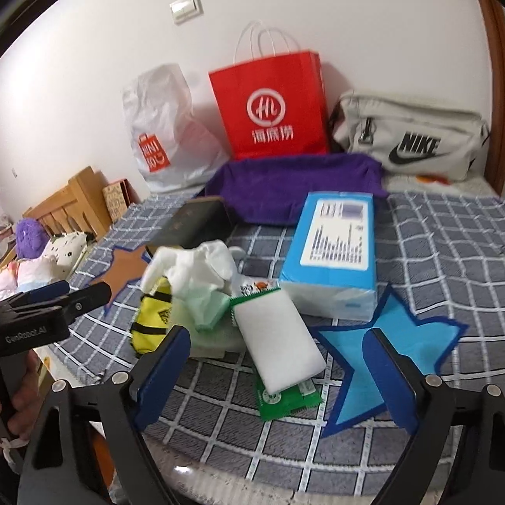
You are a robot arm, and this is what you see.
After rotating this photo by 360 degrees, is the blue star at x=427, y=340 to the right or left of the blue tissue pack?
right
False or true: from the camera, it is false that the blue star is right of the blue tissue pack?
false
